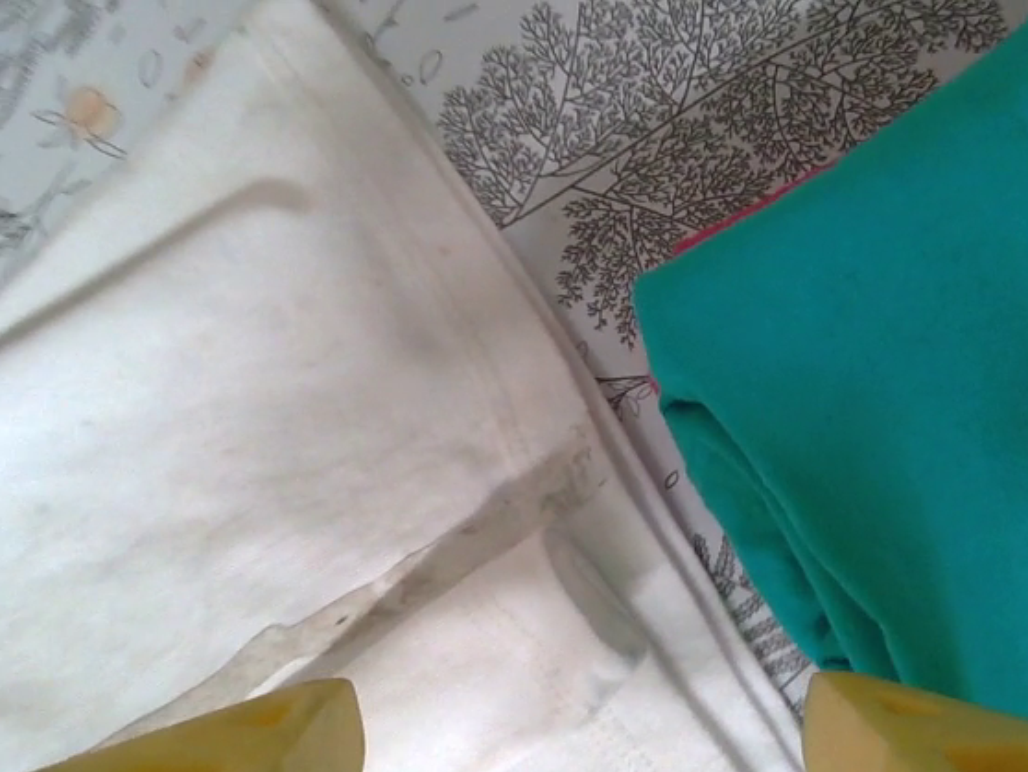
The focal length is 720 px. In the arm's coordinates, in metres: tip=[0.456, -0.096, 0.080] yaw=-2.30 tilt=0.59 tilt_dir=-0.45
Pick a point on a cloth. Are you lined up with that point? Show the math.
Cloth: pixel (914, 422)
Going straight down, the gripper lands at: (634, 637)
Error right in the image ≈ 0.043 m
Error up in the image ≈ 0.036 m
Image right, in the arm's axes = (cos(yaw), sin(yaw)) = (cos(-2.30), sin(-2.30)) = (-0.666, -0.746)
Image up, in the arm's axes = (-sin(yaw), cos(yaw)) = (0.746, -0.666)
Move = error right * image right + error up * image up = 0.043 * (-0.666, -0.746) + 0.036 * (0.746, -0.666) = (-0.002, -0.056) m
Goal = tip + move = (0.456, -0.096) + (-0.002, -0.056) = (0.454, -0.152) m
Distance to move = sqrt((-0.002)^2 + (-0.056)^2) = 0.056 m
Lined up (within 0.02 m)? 0.056 >= 0.02, so no
